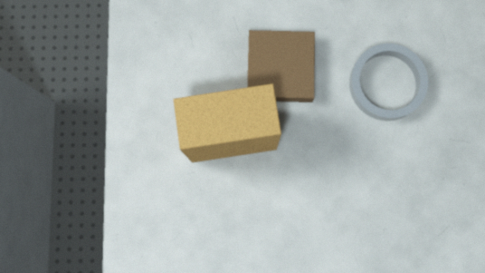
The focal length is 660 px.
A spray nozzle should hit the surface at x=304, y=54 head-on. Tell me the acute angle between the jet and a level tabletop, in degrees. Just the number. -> 90
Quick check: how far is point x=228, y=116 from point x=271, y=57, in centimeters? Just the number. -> 15.7
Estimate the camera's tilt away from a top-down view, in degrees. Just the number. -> 8
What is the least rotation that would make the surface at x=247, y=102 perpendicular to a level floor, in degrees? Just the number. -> 90
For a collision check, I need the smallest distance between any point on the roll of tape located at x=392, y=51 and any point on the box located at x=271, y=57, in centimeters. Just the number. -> 4.7
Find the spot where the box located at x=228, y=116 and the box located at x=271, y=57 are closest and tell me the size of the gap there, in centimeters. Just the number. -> 0.8
